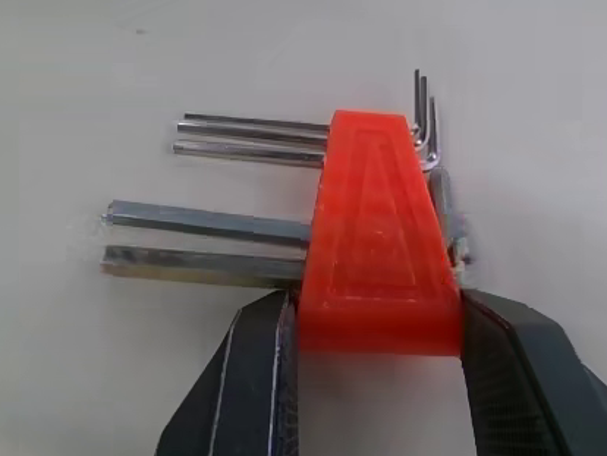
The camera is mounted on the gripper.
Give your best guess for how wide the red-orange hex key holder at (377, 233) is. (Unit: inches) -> 0.9 inches.
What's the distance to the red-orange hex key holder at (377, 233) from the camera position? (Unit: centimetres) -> 9.8 centimetres.
